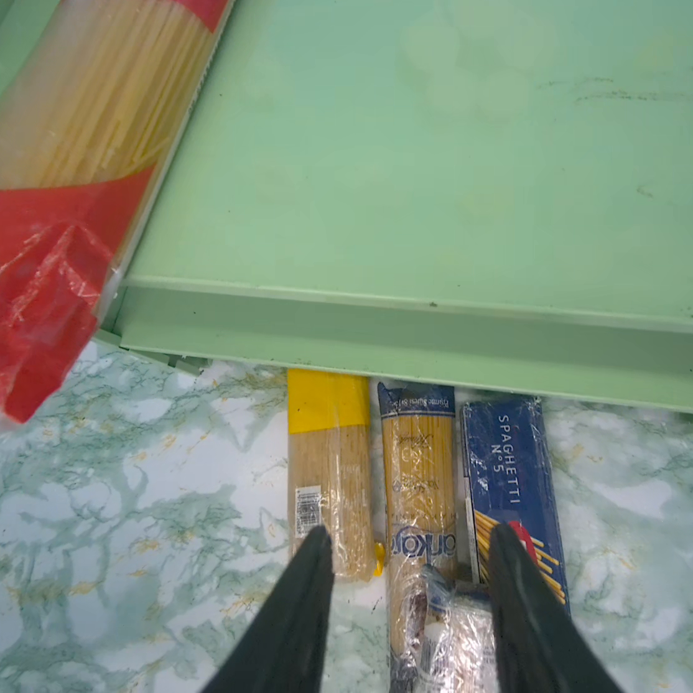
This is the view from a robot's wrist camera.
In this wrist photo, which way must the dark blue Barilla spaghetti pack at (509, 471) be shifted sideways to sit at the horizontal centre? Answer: left
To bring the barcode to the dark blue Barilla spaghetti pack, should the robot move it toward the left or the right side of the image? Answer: right
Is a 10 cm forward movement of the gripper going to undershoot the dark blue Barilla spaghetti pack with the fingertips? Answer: yes
